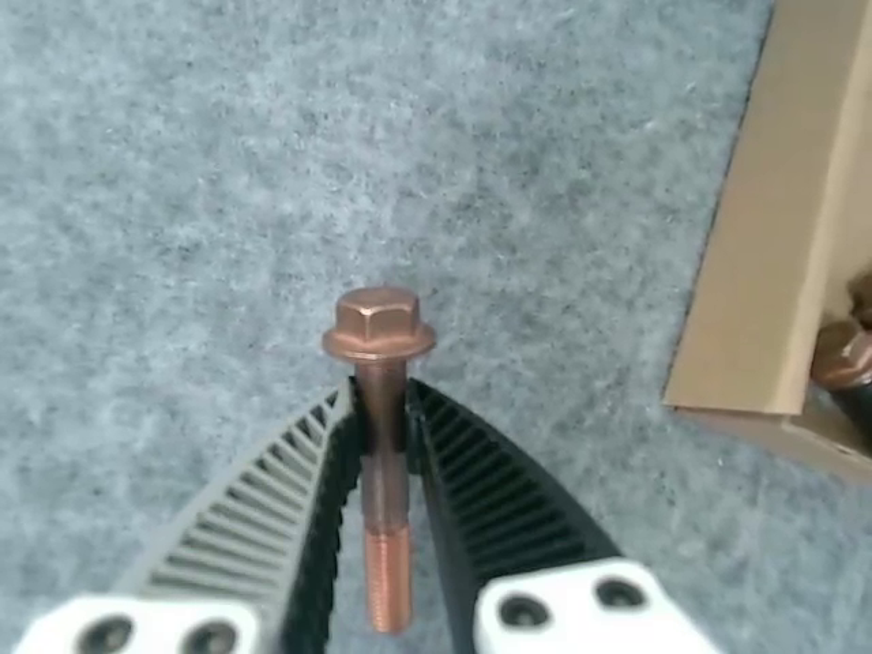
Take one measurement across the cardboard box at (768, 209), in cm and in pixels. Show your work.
True span ≈ 11.8 cm
Edges: (768, 30), (768, 447)
Span in pixels = 447 - 30 = 417 px
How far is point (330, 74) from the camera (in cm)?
15.3
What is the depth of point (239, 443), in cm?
14.2
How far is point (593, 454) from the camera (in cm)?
15.5
